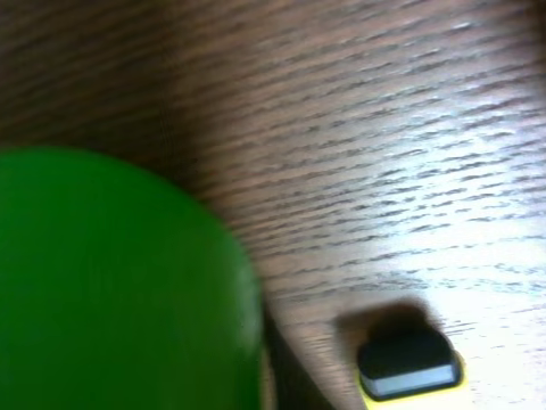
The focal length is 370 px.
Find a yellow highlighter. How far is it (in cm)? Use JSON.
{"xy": [412, 375], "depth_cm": 8.7}
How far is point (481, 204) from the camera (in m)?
0.073
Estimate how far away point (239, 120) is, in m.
0.066
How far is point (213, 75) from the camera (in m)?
0.062
